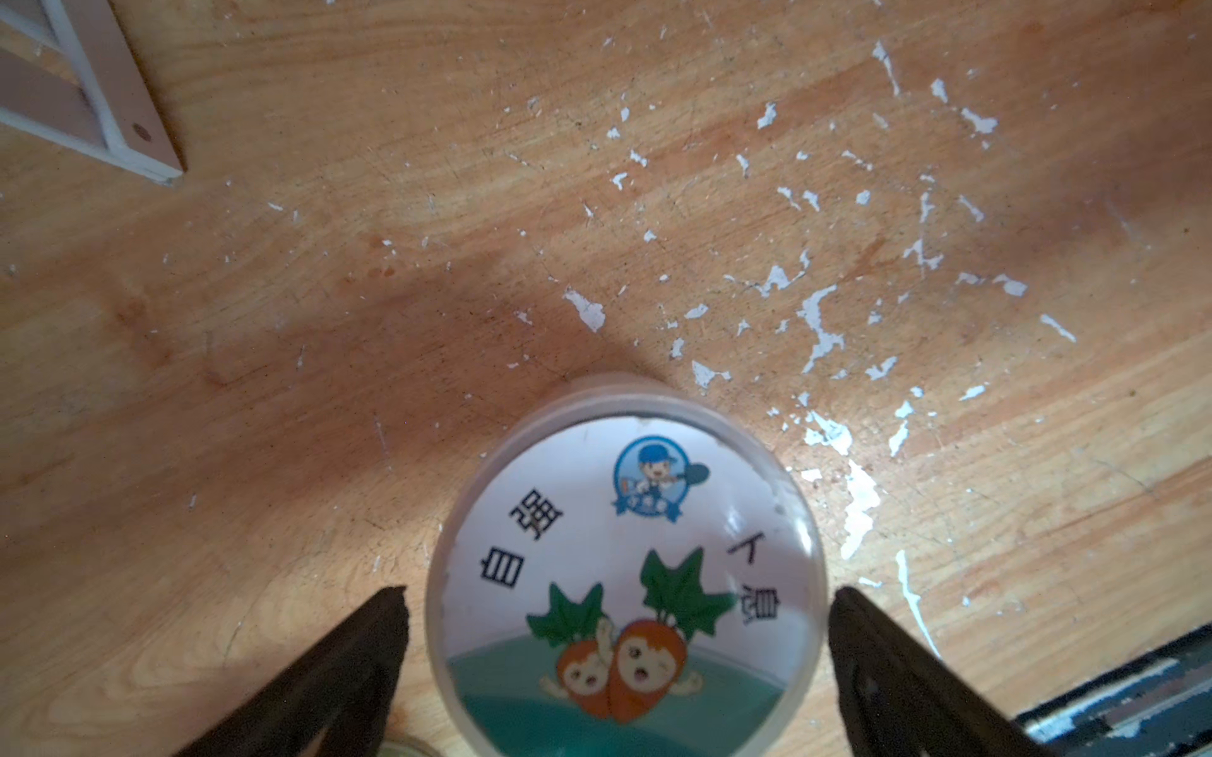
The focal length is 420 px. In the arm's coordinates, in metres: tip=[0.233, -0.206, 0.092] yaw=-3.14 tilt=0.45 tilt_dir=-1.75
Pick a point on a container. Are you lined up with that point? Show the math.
Container: at (629, 600)
Where the gripper would land: (613, 606)
Error right in the image: about 0.003 m
Error up in the image: about 0.007 m
Image right, in the arm's axes = (cos(yaw), sin(yaw)) = (cos(-3.14), sin(-3.14)) = (-1.000, -0.002)
Image up, in the arm's axes = (-sin(yaw), cos(yaw)) = (0.002, -1.000)
Move = error right * image right + error up * image up = 0.003 * (-1.000, -0.002) + 0.007 * (0.002, -1.000) = (-0.003, -0.007) m
Goal = tip + move = (0.233, -0.206) + (-0.003, -0.007) = (0.230, -0.213) m
Distance to move = sqrt((-0.003)^2 + (-0.007)^2) = 0.008 m
Lined up (within 0.02 m)? 0.008 < 0.02, so yes
